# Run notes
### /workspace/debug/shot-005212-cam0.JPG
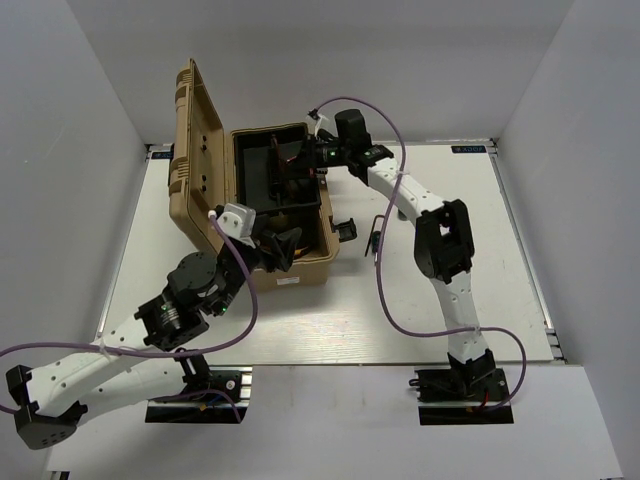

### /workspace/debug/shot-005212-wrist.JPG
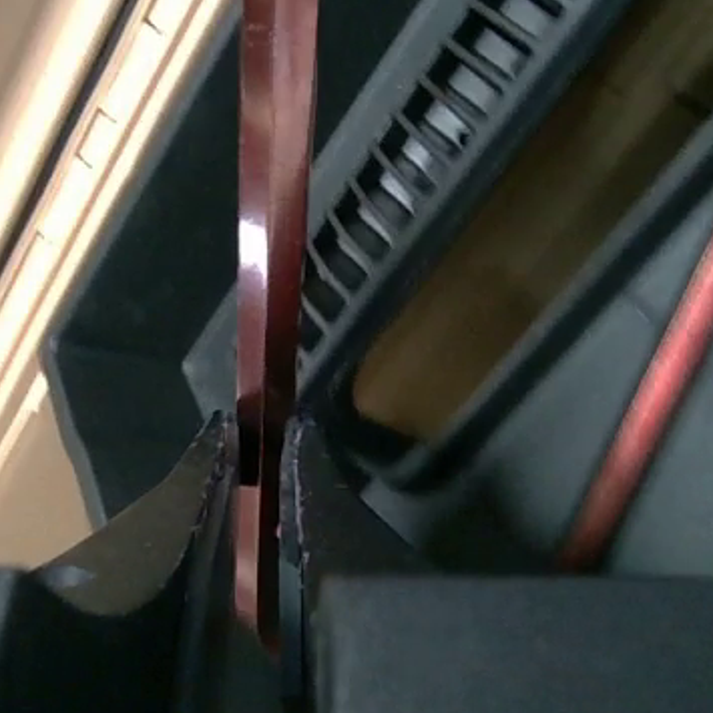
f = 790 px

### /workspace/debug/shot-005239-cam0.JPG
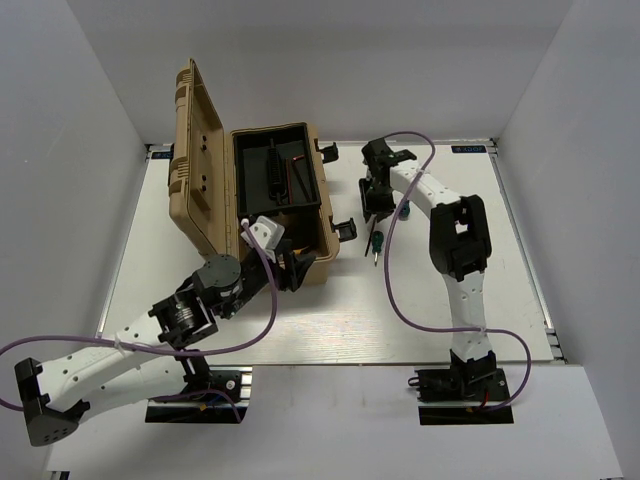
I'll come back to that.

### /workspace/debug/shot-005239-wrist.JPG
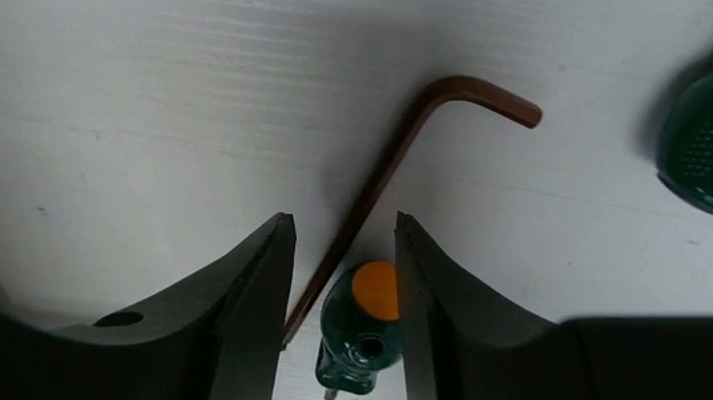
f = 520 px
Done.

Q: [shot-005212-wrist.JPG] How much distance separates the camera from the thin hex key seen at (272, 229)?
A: About 11.4 cm
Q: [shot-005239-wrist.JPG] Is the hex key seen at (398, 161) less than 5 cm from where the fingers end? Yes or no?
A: Yes
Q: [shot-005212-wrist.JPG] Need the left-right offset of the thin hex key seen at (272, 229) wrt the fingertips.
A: 0.2 cm to the right
